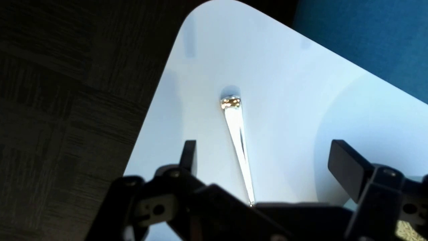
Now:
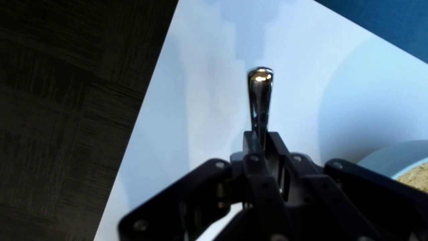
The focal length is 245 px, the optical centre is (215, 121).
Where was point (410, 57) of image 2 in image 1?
[407, 96]
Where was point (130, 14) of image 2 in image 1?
[120, 22]
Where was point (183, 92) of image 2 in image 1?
[179, 130]
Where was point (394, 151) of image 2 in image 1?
hidden
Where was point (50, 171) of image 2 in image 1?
[35, 182]
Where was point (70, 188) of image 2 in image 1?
[56, 199]
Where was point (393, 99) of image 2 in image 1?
[390, 136]
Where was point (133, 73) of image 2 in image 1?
[123, 82]
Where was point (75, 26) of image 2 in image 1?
[61, 33]
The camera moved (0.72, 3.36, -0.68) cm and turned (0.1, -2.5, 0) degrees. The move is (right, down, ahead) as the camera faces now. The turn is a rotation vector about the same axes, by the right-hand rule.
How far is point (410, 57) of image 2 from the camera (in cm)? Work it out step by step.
Match in image 1: (407, 96)
Lens distortion: small
With the camera's turn undone = (407, 96) rotated by (-0.1, 2.5, 0) degrees = (425, 96)
Disparity in y = 96 - 57 = 39 px
Pixels from centre = 96 - 121 = -25 px
Depth = (focal length * move down - pixels from centre * move ahead) / disparity = (245 * 3.36 - (-25) * (-0.68)) / 39 = (823.2 - 17) / 39 = 806.2 / 39 = 20.7 cm
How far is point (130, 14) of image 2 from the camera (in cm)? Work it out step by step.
Match in image 1: (120, 22)
Lens distortion: small
With the camera's turn undone = (120, 22) rotated by (-0.1, 2.5, 0) degrees = (132, 24)
Disparity in y = 24 - 14 = 10 px
Pixels from centre = 24 - 121 = -97 px
Depth = (focal length * move down - pixels from centre * move ahead) / disparity = (245 * 3.36 - (-97) * (-0.68)) / 10 = (823.2 - 65.96) / 10 = 757.24 / 10 = 75.7 cm
